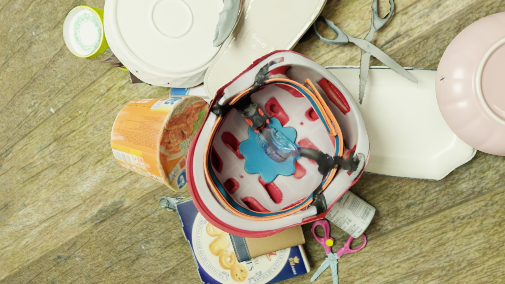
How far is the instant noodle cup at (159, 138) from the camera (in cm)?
58.2
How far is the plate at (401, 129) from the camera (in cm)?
55.0
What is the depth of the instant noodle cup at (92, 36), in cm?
62.7
